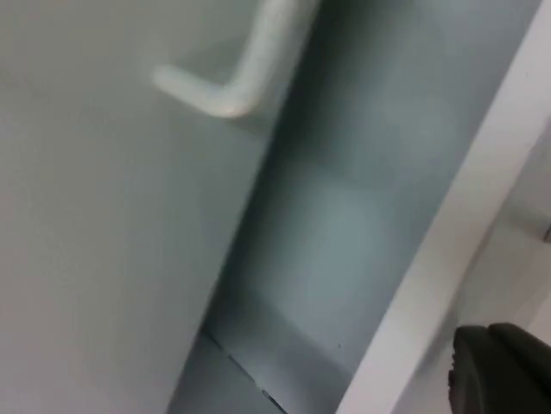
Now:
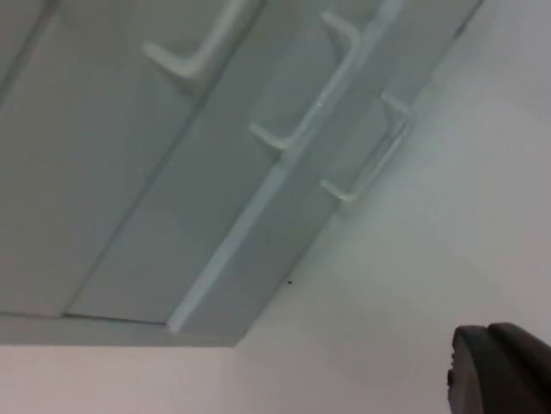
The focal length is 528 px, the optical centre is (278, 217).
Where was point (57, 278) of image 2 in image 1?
out of view
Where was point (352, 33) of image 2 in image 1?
out of view
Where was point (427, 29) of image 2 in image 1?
out of view
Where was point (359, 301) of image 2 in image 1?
hidden
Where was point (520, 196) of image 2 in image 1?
out of view
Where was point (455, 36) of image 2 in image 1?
out of view
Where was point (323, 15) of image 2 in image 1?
out of view
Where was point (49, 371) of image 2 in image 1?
out of view
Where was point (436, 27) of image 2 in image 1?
out of view
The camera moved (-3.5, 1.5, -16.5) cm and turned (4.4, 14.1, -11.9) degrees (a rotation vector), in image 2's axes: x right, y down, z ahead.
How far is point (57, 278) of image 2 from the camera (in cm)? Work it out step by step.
In image 1: out of view, so can't triangulate
Estimated depth ≈ 23.7 cm
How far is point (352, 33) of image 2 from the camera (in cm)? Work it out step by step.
In image 1: out of view, so can't triangulate
Estimated depth ≈ 26.3 cm
